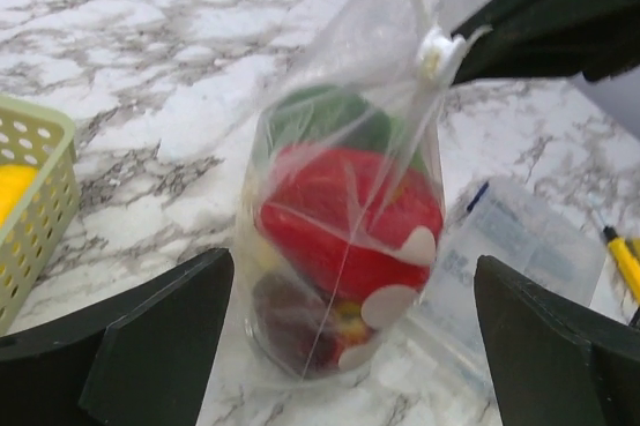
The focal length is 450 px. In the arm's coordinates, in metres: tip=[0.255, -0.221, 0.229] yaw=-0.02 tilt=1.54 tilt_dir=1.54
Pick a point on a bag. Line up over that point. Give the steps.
Bag: pixel (340, 219)
Going straight down, the gripper lands at: (264, 418)
Error right in the image: about 0.001 m
Error up in the image: about 0.037 m
Image right, in the arm's axes = (cos(yaw), sin(yaw)) = (cos(-0.02), sin(-0.02)) = (1.000, -0.020)
Image up, in the arm's axes = (-sin(yaw), cos(yaw)) = (0.020, 1.000)
Move = error right * image right + error up * image up = 0.001 * (1.000, -0.020) + 0.037 * (0.020, 1.000) = (0.002, 0.037) m
Target = tip + move = (0.255, -0.221) + (0.002, 0.037) = (0.257, -0.184) m
Length of the move = sqrt(0.002^2 + 0.037^2) = 0.037 m
Lined up to begin with (within 0.02 m)? 0.037 >= 0.02, so no
